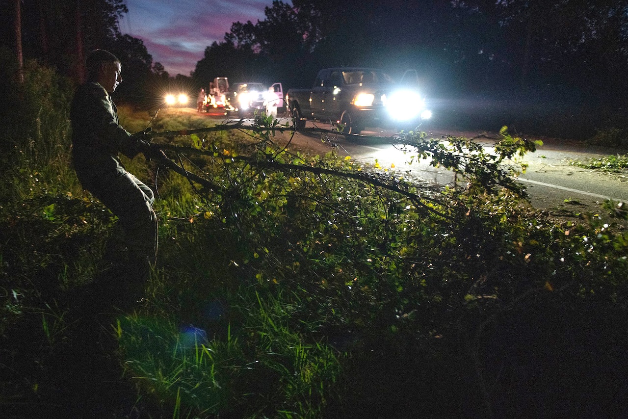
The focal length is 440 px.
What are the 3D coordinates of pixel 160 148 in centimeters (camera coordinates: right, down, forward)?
(-114, -45, 330)

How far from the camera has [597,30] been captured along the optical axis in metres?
20.0

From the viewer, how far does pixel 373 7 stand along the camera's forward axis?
112ft

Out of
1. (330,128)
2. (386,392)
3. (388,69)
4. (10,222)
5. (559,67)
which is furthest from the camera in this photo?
(388,69)

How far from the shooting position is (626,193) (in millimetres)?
6117

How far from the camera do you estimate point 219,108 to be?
31203mm

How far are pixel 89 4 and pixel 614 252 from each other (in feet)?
109

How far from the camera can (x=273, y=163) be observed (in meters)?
3.17

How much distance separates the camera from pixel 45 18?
26.7 m

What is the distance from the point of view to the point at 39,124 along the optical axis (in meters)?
6.23

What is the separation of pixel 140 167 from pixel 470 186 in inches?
233

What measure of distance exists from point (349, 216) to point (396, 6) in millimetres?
32201

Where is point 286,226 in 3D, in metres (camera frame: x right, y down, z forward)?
(-0.21, 0.14, 3.46)

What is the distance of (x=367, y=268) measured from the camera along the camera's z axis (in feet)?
10.6

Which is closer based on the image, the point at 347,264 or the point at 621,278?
the point at 621,278

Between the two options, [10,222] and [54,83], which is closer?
[10,222]

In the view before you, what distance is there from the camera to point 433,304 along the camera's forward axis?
120 inches

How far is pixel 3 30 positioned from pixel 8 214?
1098 inches

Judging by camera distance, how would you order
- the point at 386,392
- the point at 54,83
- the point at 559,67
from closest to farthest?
the point at 386,392 → the point at 54,83 → the point at 559,67

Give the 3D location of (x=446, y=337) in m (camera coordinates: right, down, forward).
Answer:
(0.80, 0.78, 2.70)

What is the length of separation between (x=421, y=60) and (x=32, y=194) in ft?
93.0

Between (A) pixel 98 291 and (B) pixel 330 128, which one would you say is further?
(B) pixel 330 128

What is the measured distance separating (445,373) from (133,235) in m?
2.33
